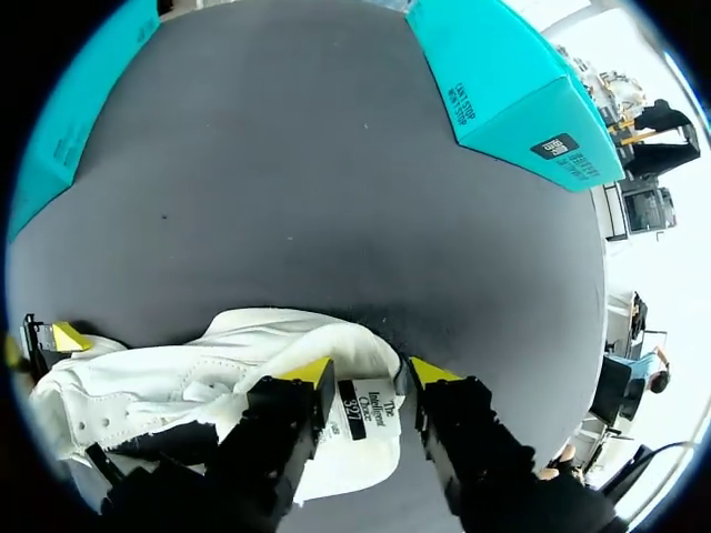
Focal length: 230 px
[INFO] lens-to-point 506,370 distance: 216 millimeters
[INFO] lens-to-point 312,171 distance: 152 millimeters
[INFO] lens-to-point 403,200 distance: 176 millimeters
[INFO] lens-to-point 400,347 distance: 171 millimeters
[INFO] lens-to-point 480,270 distance: 203 millimeters
[INFO] lens-to-point 349,234 distance: 160 millimeters
[INFO] point 264,173 distance from viewpoint: 140 millimeters
[INFO] true distance point 400,347 to point 264,173: 161 millimeters
